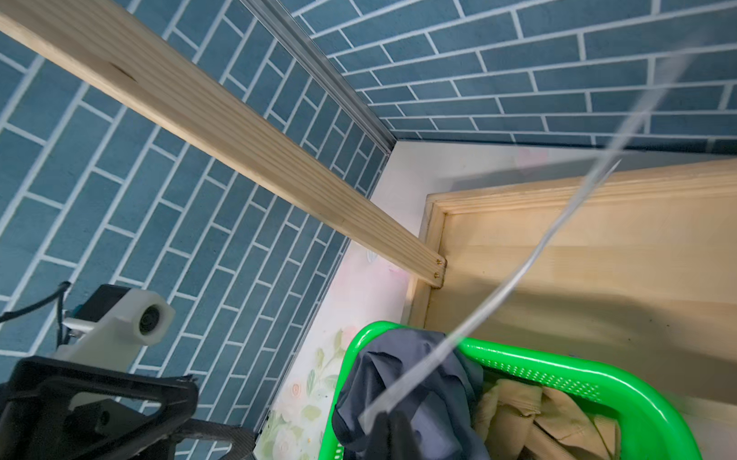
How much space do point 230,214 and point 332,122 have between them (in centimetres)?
27.5

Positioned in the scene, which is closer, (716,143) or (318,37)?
(716,143)

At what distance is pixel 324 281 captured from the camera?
29.21 inches

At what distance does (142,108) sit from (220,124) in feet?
0.152

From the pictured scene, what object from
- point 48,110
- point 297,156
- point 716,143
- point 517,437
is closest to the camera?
point 297,156

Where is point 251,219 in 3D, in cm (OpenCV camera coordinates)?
(-22.2, -1.7, 59.9)

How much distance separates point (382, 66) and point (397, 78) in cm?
3.1

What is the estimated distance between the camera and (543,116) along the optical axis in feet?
1.533

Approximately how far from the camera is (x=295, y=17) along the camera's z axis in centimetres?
54.8

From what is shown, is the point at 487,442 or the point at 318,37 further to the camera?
the point at 318,37

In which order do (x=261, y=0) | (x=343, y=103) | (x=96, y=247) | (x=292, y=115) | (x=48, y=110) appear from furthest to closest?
(x=343, y=103), (x=292, y=115), (x=261, y=0), (x=96, y=247), (x=48, y=110)

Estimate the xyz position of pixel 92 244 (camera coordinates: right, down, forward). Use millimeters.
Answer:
(-388, 20, 454)

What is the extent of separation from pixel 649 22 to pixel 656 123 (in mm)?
142

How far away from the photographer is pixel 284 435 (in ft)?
1.935

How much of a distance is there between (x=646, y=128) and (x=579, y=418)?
1.176 ft

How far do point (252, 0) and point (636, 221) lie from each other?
63.0cm

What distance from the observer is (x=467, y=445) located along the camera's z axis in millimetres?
283

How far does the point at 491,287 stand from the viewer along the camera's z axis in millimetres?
443

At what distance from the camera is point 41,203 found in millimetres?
412

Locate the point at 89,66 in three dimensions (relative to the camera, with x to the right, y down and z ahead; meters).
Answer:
(-0.159, -0.086, 0.190)

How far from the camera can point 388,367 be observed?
1.277ft

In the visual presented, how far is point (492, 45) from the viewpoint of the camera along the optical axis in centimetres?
40.4
